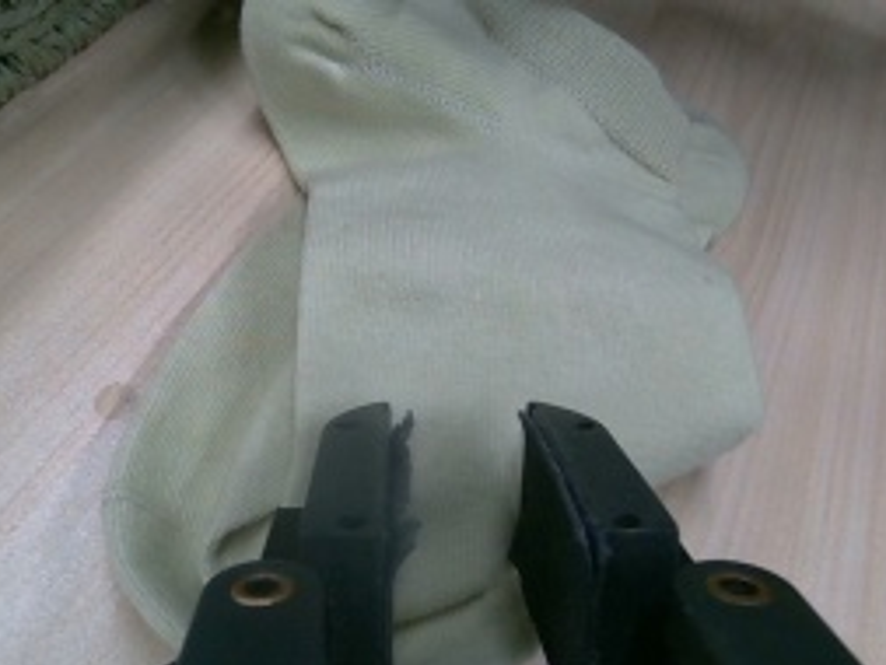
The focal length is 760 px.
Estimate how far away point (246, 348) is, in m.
0.11
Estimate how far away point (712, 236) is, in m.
0.17
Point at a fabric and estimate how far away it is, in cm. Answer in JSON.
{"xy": [485, 278], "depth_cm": 11.8}
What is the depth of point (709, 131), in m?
0.19
